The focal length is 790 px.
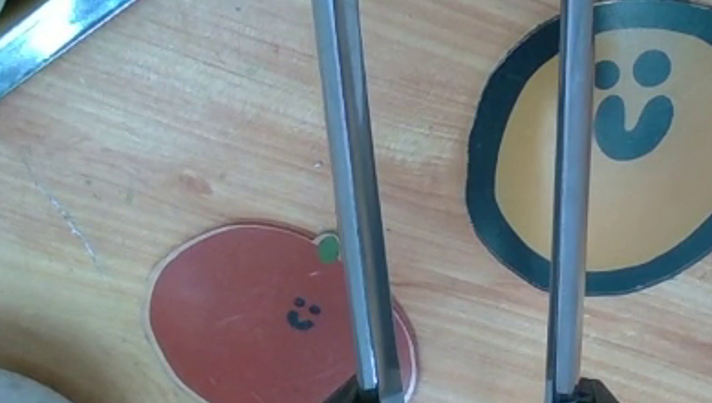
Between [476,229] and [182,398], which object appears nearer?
[476,229]

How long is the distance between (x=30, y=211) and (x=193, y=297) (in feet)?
0.17

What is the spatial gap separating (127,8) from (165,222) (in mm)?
62

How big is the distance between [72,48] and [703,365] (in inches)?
8.09

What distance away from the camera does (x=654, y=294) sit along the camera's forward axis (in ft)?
0.75

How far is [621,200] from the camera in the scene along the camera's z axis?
0.22m

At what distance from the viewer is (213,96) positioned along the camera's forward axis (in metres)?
0.23

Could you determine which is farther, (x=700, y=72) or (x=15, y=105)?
(x=15, y=105)

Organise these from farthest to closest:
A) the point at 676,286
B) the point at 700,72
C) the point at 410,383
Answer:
the point at 410,383 → the point at 676,286 → the point at 700,72

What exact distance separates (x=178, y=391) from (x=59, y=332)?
0.04 m

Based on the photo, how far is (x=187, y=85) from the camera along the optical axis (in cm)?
22.7

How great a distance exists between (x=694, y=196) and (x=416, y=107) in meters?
0.08

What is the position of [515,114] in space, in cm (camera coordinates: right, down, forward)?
(4.3, -2.3, 21.2)

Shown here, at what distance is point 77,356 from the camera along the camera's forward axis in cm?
27.8

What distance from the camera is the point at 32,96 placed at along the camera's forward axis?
237 mm

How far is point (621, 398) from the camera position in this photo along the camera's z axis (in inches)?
9.79

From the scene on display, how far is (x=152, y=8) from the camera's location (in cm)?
21.9

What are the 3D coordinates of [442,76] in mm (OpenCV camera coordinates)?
(23, -33, 212)

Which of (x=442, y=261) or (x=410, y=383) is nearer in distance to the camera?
(x=442, y=261)

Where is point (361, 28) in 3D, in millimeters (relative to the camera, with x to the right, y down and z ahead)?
(3, -41, 196)

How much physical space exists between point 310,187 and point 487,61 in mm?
63

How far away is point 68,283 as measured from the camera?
264mm

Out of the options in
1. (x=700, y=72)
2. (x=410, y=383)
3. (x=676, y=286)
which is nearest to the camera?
(x=700, y=72)
